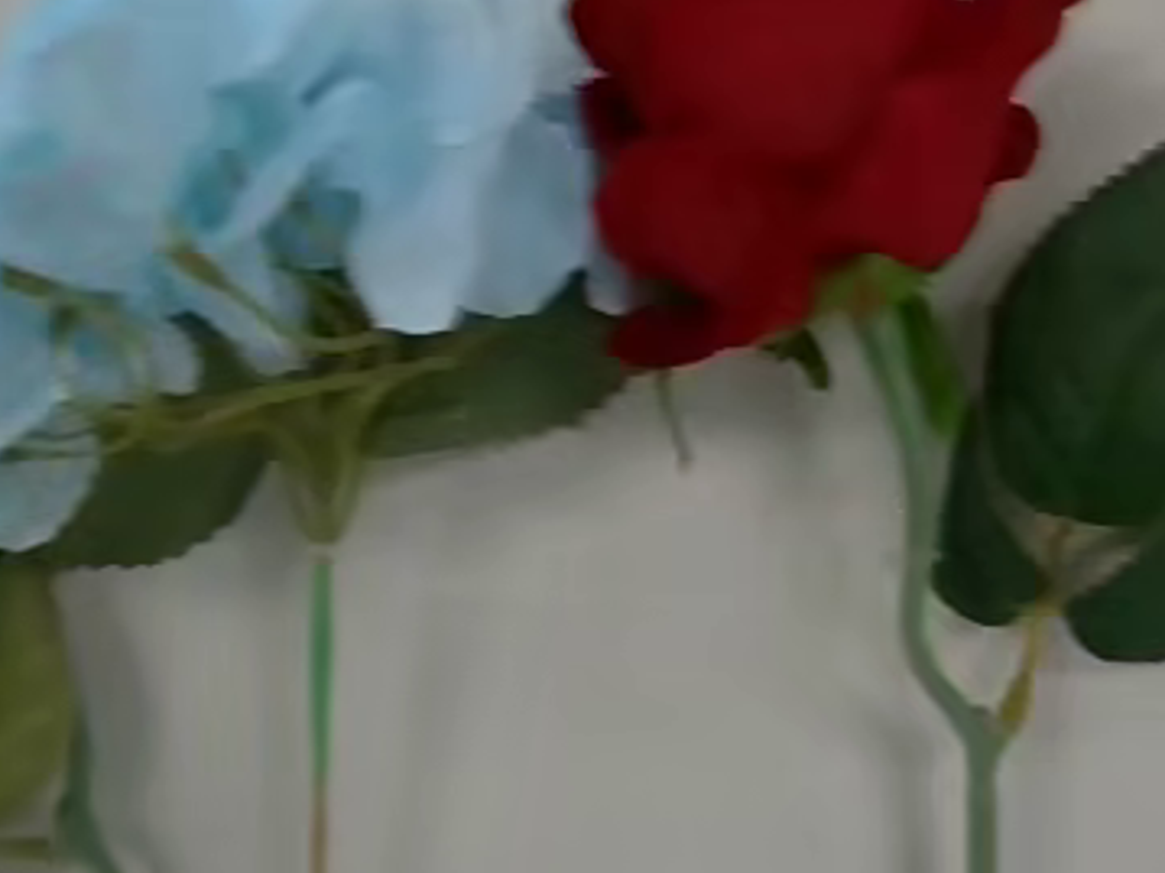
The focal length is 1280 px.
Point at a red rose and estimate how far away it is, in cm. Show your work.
Position in the image: (751, 108)
Opposite edges: (605, 162), (1046, 51)
Size in pixels = sqrt((1046 - 605)^2 + (162 - 51)^2) = 455 px
Real size ≈ 6.6 cm
Distance = focal length * real size / size in pixels = 1280 * 6.6 / 455 = 18.6 cm
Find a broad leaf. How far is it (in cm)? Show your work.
Position in the image: (1156, 326)
Opposite edges: (1137, 167), (1137, 524)
Size in pixels = 524 - 167 = 357 px
Real size ≈ 5.9 cm
Distance = focal length * real size / size in pixels = 1280 * 5.9 / 357 = 21.2 cm
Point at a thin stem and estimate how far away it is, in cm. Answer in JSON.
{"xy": [322, 627], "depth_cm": 25.9}
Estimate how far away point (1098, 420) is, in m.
0.207
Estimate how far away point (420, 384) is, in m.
0.233
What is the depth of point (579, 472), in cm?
25.9
